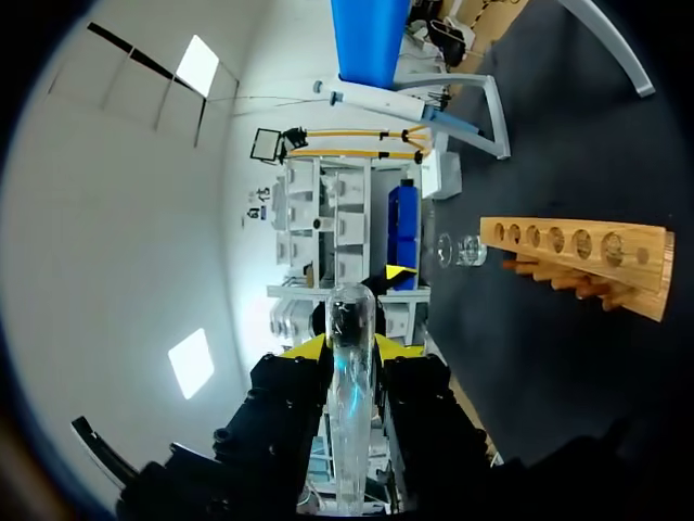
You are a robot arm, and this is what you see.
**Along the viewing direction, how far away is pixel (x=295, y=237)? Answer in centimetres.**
~197 cm

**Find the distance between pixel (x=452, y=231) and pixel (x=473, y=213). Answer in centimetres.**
~12 cm

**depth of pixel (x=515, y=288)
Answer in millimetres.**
~282 mm

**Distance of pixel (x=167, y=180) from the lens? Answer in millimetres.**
~1430 mm

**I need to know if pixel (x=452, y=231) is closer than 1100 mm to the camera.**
Yes

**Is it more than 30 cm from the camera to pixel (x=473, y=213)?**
Yes

